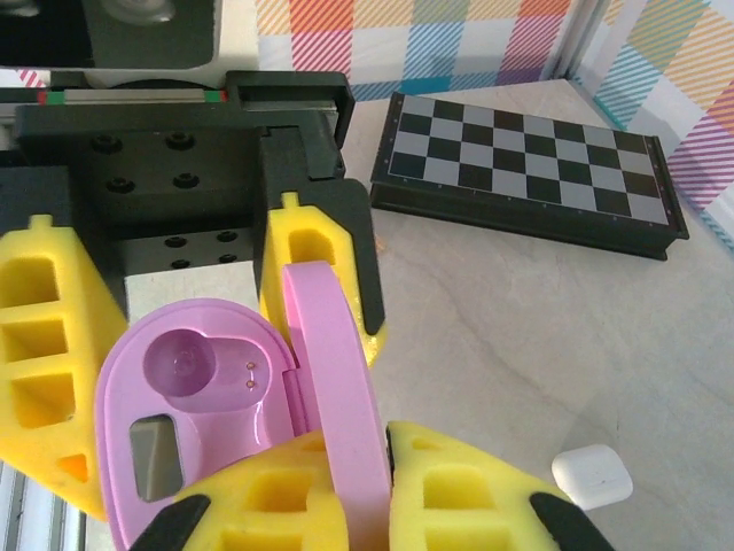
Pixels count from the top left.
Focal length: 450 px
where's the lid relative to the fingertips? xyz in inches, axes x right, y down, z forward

(-0.2, -0.7, -1.1)

